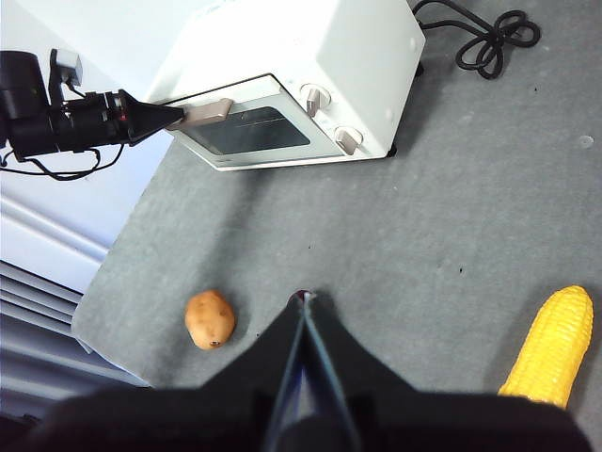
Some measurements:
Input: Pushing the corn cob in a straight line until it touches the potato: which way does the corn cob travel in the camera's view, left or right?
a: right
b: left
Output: b: left
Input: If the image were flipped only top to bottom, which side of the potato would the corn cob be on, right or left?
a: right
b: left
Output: a: right
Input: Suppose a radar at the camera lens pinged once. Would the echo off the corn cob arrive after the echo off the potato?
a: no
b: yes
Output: a: no
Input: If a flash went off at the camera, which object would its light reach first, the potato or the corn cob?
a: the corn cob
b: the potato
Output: a: the corn cob
